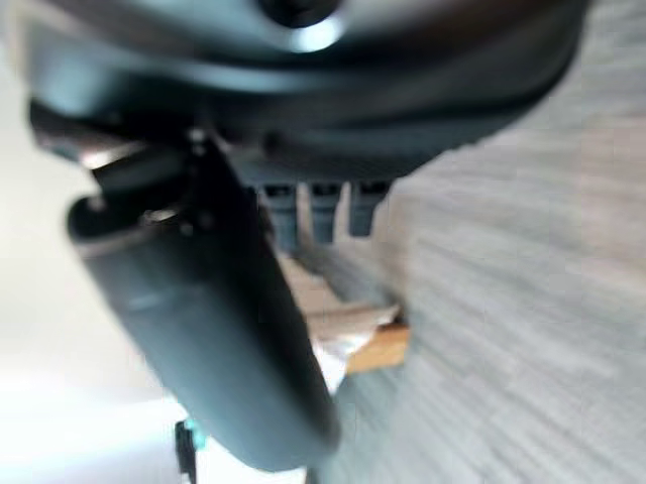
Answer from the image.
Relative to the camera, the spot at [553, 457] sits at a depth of 61.5 centimeters.
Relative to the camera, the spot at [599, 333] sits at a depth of 53.1 centimeters.
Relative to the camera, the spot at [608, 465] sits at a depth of 52.9 centimeters.
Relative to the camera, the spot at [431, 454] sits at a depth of 87.8 centimeters.
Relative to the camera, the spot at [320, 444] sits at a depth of 7.3 centimeters.
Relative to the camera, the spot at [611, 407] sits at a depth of 52.2 centimeters.
